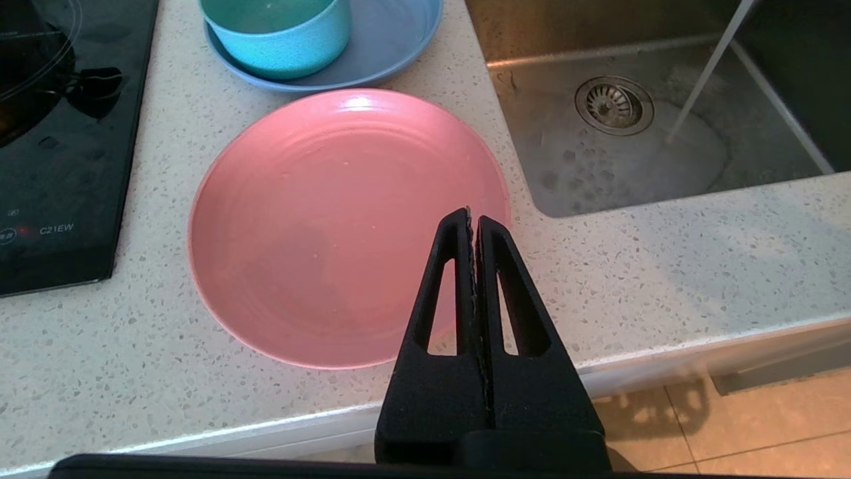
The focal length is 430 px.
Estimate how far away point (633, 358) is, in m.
0.268
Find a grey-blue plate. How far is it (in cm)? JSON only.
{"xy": [392, 39], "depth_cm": 38.3}
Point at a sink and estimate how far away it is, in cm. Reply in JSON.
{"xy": [598, 173], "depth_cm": 59.8}
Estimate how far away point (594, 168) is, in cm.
60.2
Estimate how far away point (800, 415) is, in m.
0.881
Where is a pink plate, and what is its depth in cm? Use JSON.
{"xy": [346, 225], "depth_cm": 30.1}
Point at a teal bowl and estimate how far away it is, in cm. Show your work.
Pixel: (279, 33)
Edge pixels: (219, 40), (349, 40)
Size in the image = 349 - 219 = 130 px
Physical size ≈ 10.0 cm
Depth = focal length * physical size / size in the image = 430 * 10.0 / 130 = 33.1 cm
